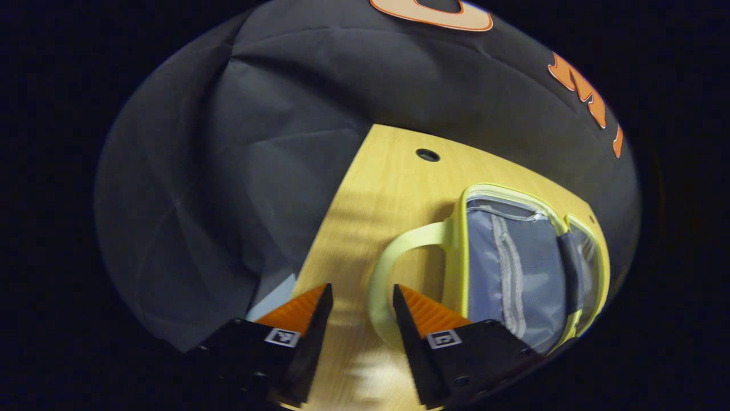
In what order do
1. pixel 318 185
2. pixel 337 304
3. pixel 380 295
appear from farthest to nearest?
1. pixel 318 185
2. pixel 337 304
3. pixel 380 295

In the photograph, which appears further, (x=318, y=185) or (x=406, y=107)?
(x=318, y=185)

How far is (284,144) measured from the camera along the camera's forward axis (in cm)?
41.8

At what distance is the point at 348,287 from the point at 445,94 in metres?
0.485

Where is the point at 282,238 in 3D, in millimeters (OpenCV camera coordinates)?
(-288, 125, 579)

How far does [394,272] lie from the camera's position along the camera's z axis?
0.577ft

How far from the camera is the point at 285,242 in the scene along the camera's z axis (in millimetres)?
591

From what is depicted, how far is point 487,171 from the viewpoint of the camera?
361 mm

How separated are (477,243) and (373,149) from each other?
0.287m

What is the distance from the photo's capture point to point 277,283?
702mm

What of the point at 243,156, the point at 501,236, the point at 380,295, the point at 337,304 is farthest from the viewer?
the point at 243,156

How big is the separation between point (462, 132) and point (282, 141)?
489 millimetres

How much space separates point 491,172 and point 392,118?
30.7 centimetres

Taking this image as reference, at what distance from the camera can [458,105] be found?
34.0 cm

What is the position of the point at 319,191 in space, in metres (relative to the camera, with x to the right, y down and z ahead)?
(-0.133, -0.053, 0.520)

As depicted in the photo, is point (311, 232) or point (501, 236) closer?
point (501, 236)

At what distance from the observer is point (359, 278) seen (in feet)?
0.575

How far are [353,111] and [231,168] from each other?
375 mm

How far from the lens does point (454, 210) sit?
179 mm

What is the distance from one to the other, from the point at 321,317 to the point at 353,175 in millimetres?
247

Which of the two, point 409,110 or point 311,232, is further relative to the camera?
point 311,232

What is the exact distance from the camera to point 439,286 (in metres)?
0.164

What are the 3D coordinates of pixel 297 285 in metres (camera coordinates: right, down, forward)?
(-0.069, 0.091, 0.161)
